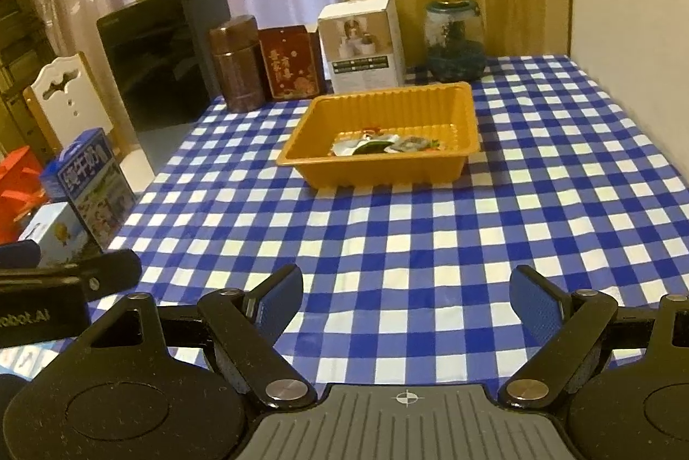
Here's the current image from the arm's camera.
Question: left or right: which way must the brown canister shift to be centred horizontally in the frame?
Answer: right

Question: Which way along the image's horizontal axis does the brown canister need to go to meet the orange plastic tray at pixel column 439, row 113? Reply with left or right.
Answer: right

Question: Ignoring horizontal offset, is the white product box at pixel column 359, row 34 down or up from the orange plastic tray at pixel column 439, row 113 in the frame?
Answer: up

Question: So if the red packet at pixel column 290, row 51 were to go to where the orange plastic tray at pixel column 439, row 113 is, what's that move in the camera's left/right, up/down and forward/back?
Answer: 29.3cm to the right, 14.7cm down, 10.1cm back

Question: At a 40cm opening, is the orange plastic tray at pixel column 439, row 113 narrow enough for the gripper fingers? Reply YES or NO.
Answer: YES

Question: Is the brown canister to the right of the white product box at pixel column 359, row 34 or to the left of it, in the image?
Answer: left

